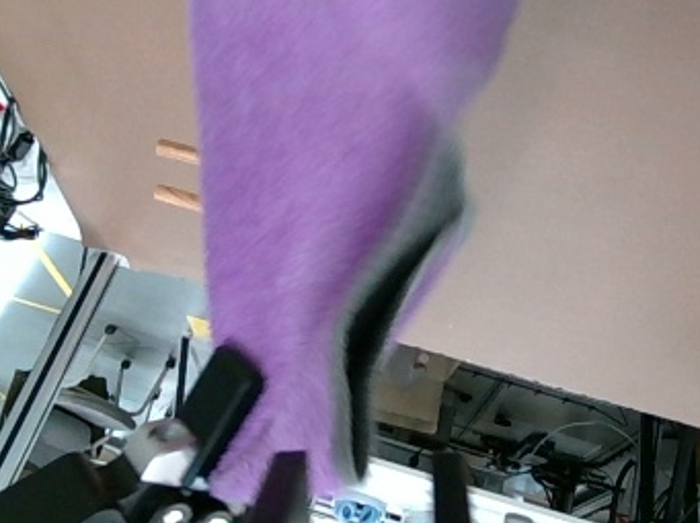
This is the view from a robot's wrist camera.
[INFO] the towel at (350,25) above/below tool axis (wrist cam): up: 106 millimeters
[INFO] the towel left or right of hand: left
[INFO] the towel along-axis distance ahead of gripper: 112 millimeters
